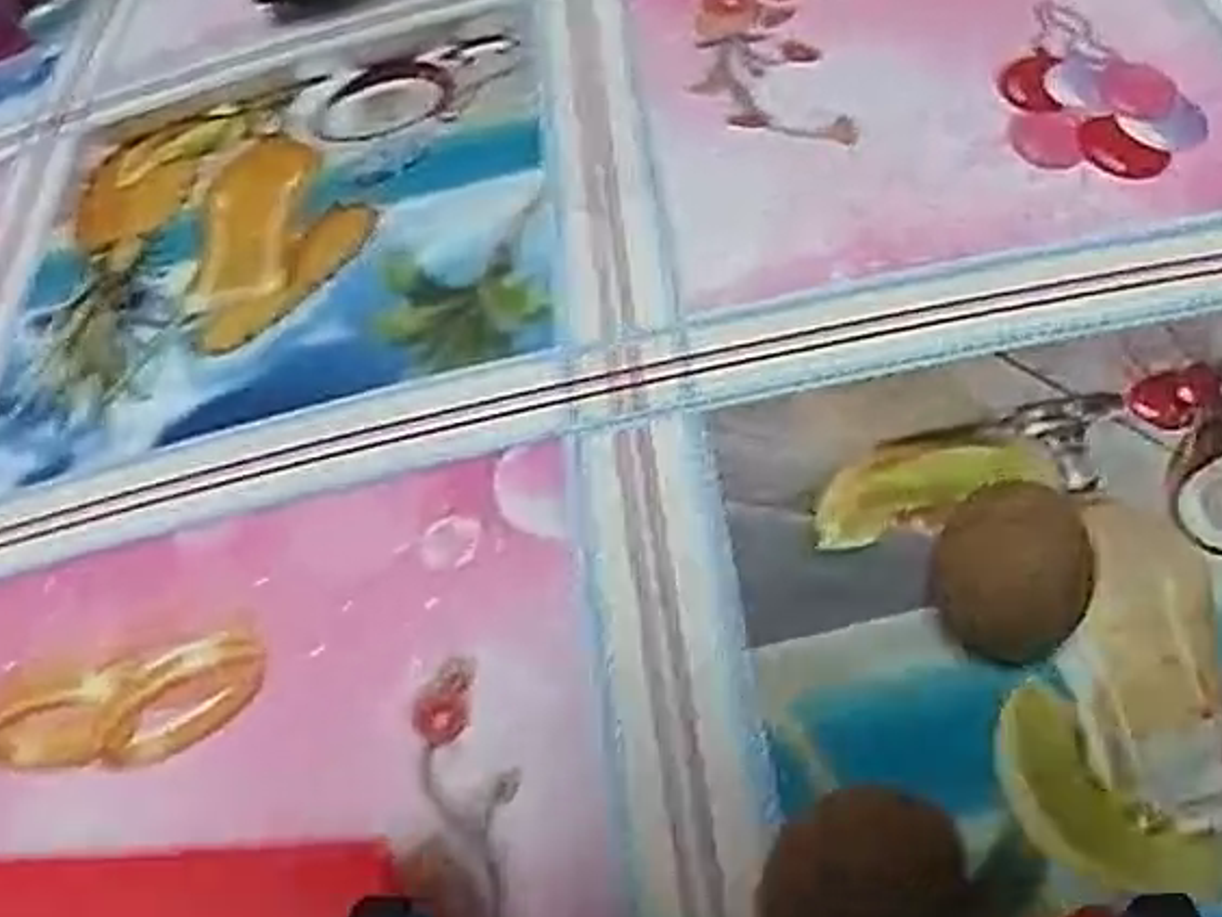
* **width of the brown fruit seen at (x=1015, y=553) (centimetres):** 2.1
* **depth at the brown fruit seen at (x=1015, y=553) (centimetres):** 16.8
